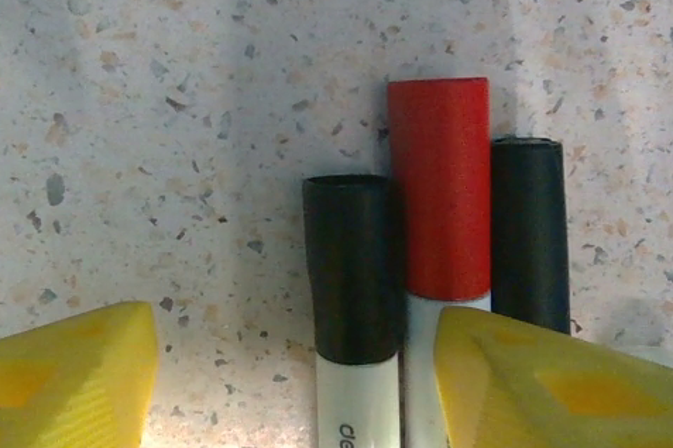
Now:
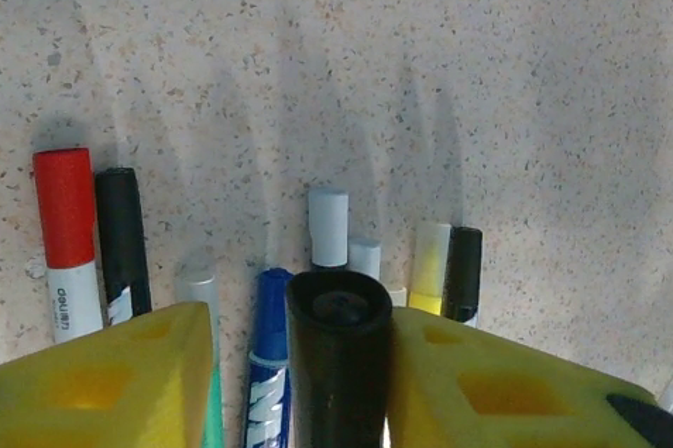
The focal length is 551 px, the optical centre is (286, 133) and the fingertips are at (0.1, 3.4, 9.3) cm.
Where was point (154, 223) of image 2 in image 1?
[576, 246]
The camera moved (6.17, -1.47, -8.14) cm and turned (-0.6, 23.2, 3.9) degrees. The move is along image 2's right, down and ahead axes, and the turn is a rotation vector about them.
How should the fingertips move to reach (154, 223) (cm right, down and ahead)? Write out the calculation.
In image 1: (576, 246)
Lens distortion: small
Without the rotation = (576, 246) rotated by (0.6, -23.2, -3.9) degrees = (336, 217)
Shift in x = 336 - 154 = 182 px
Pixels from centre = 336 - 286 = 50 px
Depth = (focal length * move right - pixels from centre * move ahead) / shift = (551 * 6.17 - 50 * (-8.14)) / 182 = (3399.67 - (-407)) / 182 = 3806.67 / 182 = 20.9 cm
Right of the camera = (x - centre x) * depth / focal length = (154 - 286) * 20.9 / 551 = -5.0 cm
Down from the camera = (y - centre y) * depth / focal length = (223 - 133) * 20.9 / 551 = 3.4 cm
From the fingertips = (right, down, depth) - fingertips = (-5.0, 3.4, 20.9) - (0.1, 3.4, 9.3) = (-5.1, 0.0, 11.6) cm
Between the fingers? no
